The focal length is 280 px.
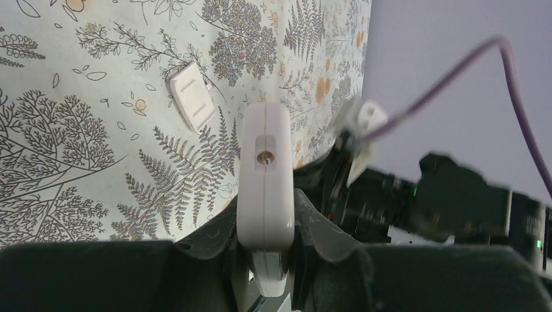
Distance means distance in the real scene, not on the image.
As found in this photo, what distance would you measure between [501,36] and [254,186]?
2.761 ft

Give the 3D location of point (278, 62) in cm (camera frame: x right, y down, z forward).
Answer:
(0.2, -11.8, 34.1)

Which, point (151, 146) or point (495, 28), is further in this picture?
point (495, 28)

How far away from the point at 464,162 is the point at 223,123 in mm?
748

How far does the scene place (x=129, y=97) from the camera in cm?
17.5

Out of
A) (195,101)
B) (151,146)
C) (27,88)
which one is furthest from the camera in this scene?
(195,101)

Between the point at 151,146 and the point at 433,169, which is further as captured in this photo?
the point at 433,169

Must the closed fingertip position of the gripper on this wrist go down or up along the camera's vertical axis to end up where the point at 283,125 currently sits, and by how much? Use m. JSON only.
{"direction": "up", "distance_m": 0.030}

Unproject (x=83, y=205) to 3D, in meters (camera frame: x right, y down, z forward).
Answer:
(-0.113, 0.027, 0.161)

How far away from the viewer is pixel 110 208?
0.578ft

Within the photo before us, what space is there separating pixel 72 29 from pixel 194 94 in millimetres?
91

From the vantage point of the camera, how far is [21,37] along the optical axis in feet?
0.409

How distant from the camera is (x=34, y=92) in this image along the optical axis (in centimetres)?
13.2

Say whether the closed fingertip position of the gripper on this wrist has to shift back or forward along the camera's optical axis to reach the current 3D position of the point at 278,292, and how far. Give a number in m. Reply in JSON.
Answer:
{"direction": "back", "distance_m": 0.026}

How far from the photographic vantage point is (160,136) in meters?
0.202

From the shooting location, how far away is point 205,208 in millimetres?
261

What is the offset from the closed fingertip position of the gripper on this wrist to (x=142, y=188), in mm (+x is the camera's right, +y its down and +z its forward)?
(-93, 2, 46)

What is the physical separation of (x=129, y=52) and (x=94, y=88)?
3.2 centimetres

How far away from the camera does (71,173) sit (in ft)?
0.501

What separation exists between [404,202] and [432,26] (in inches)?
24.99

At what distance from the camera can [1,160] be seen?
0.125 metres

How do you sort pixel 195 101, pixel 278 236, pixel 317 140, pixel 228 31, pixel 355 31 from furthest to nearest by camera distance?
pixel 355 31, pixel 317 140, pixel 228 31, pixel 195 101, pixel 278 236

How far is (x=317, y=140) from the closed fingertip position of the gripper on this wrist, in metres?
0.383

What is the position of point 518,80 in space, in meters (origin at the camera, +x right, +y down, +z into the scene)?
(0.577, -0.187, 0.662)

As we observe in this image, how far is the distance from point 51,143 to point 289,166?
131 millimetres

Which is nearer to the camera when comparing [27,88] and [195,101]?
[27,88]

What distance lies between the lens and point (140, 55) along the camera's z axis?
0.177m
